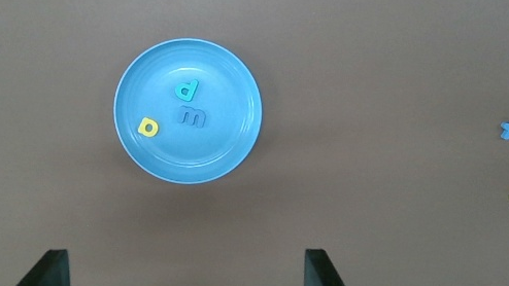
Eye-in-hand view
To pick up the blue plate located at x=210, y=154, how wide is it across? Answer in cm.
To fit around the blue plate located at x=210, y=154, the fingers should spread 20 cm.
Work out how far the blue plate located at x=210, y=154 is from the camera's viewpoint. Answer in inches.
In camera coordinates, the blue plate located at x=210, y=154 has a depth of 22 in.
